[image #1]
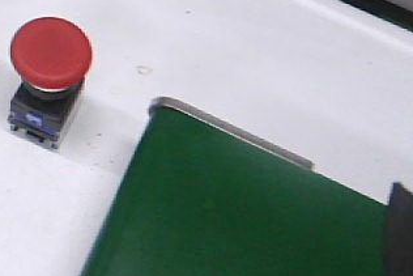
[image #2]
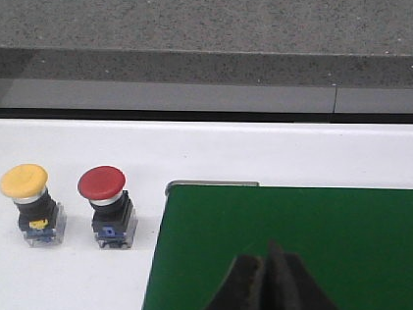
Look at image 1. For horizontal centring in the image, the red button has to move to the right.
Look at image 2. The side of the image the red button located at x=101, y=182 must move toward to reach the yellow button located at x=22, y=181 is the left.
